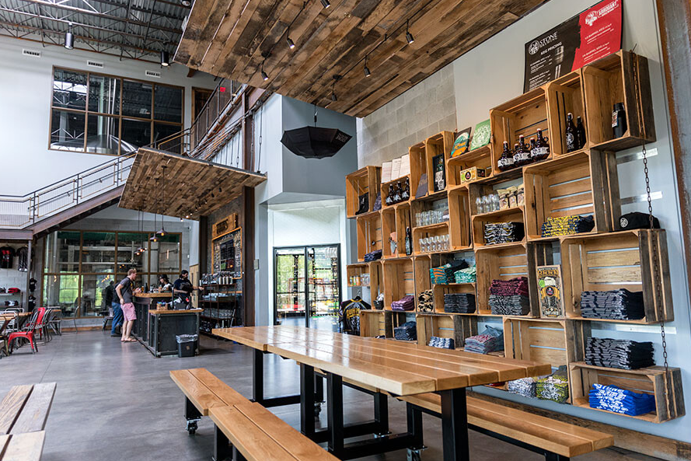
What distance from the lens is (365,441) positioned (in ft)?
9.70

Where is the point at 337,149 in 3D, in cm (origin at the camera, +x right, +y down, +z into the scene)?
(-11, -117, 653)

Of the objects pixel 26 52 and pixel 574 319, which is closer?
pixel 574 319

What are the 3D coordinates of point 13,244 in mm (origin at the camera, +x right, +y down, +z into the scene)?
(-10376, 438, 14084)

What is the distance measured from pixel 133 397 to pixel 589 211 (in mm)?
4889

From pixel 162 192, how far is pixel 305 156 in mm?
5828

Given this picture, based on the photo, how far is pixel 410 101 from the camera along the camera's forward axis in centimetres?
583

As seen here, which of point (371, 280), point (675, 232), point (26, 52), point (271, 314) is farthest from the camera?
point (26, 52)

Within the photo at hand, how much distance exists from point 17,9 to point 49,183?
520cm

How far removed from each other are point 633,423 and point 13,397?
422 cm

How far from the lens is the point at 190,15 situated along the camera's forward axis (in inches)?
173

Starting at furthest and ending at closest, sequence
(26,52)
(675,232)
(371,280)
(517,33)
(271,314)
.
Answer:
(26,52) → (271,314) → (371,280) → (517,33) → (675,232)

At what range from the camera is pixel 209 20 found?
4.47m

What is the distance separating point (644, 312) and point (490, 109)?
2.27 meters

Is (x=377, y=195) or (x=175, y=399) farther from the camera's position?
(x=377, y=195)

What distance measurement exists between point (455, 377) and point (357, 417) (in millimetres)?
2372

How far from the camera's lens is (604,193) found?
335 cm

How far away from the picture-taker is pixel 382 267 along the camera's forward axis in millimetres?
6020

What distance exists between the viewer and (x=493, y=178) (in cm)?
425

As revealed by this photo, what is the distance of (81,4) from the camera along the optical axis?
13.0 m

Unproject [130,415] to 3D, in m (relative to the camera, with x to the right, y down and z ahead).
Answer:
(-2.01, 1.73, 4.21)

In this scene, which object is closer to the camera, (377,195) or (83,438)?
(83,438)

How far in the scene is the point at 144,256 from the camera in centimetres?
1662
